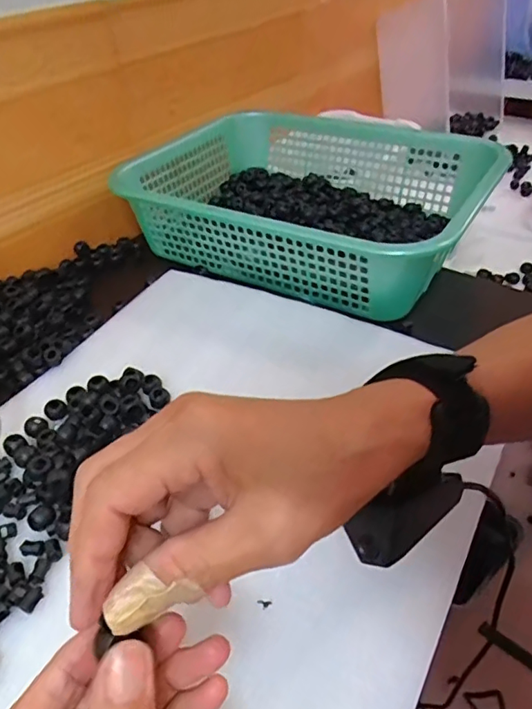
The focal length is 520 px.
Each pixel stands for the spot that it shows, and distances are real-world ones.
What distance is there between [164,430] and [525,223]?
0.858 m

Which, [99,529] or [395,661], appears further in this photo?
[395,661]

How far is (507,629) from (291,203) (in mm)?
993

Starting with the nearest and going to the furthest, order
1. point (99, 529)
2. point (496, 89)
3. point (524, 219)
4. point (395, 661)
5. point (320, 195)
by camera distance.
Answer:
point (99, 529) < point (395, 661) < point (320, 195) < point (524, 219) < point (496, 89)

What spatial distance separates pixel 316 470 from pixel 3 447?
11.85 inches

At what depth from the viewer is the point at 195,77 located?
1306 millimetres

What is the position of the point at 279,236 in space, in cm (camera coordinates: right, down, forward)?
(1.3, -11.1, 49.1)

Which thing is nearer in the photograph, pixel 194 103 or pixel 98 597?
pixel 98 597

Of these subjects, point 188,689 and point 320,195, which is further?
point 320,195

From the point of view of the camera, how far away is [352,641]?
0.282 m

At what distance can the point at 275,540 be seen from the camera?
18.4cm

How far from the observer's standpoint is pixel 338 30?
0.991 m

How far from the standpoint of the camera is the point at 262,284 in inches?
22.28

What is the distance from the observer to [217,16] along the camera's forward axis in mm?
1144

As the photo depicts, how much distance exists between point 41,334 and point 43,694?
15.23 inches

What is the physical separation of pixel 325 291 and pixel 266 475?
353 millimetres

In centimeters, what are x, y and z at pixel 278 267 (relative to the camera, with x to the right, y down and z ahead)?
(1.3, -8.8, 52.8)

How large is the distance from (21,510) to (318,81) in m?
1.107

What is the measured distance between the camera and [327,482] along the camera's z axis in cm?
19.0

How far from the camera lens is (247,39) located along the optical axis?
3.772 ft

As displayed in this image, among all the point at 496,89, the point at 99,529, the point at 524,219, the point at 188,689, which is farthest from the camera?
the point at 496,89

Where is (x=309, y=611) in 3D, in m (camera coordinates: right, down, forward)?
(0.024, 0.142, 0.289)

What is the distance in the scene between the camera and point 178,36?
4.013ft
